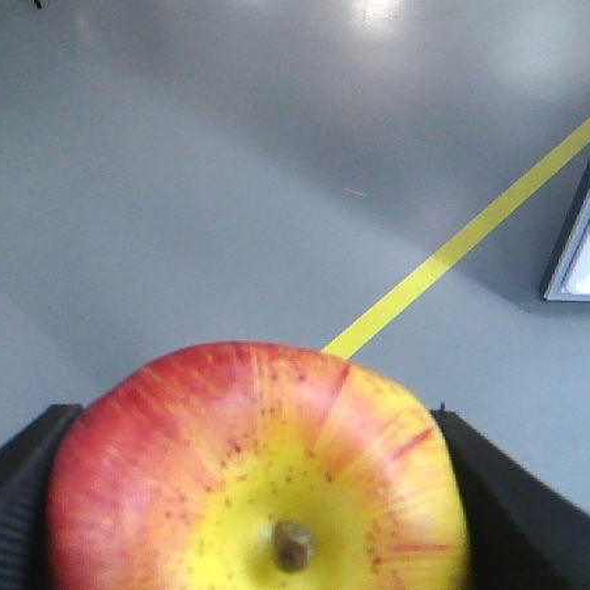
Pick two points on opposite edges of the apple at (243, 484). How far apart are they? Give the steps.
Actual size: about 6.0 cm
Endpoints: (50, 484), (455, 484)
Apparent size = 455 - 50 = 405 px
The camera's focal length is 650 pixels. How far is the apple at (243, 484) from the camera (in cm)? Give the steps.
Depth = focal length * actual size / apparent size = 650 * 6.0 / 405 = 9.6 cm
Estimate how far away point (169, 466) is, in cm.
9.4
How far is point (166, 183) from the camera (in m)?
1.750
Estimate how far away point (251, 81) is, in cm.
204.8
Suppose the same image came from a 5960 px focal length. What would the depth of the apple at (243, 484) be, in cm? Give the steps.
Depth = focal length * actual size / apparent size = 5960 * 6.0 / 405 = 88.3 cm
